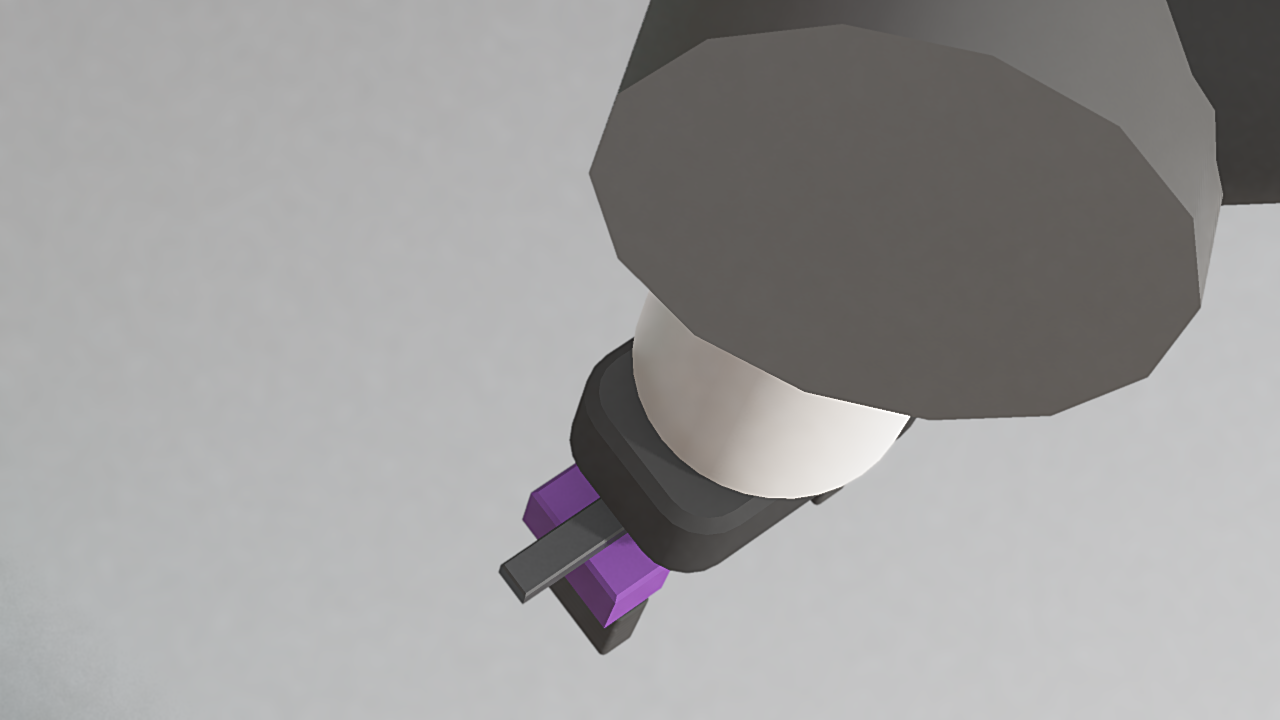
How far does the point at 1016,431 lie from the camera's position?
1.975 metres

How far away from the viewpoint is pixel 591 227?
2.076 metres

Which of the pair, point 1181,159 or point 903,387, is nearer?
point 1181,159

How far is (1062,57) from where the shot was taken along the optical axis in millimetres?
361

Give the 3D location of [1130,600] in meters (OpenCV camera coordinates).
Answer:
(0.331, 0.162, 1.899)

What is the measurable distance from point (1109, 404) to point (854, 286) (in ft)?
5.290

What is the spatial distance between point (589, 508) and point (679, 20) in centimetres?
20.5

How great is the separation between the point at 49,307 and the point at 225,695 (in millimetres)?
350

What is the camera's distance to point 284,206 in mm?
2087

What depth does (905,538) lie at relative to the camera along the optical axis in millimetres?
1926

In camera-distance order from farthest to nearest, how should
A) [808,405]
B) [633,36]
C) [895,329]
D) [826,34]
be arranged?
[633,36] > [808,405] > [895,329] > [826,34]

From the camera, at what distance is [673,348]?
513mm

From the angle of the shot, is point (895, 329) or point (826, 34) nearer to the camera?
point (826, 34)

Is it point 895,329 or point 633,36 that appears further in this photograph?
point 633,36

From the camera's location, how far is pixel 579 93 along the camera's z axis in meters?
2.148

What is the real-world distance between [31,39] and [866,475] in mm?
744

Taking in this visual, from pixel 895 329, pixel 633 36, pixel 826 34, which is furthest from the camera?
pixel 633 36

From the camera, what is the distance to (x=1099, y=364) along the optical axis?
1.323 ft

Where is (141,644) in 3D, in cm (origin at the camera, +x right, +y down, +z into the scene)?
(-33.3, 19.0, 188.1)

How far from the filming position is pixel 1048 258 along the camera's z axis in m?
0.387

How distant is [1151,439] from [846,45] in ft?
5.400

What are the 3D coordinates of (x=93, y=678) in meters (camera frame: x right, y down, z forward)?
(-0.362, 0.211, 1.867)

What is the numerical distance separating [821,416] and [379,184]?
5.315ft
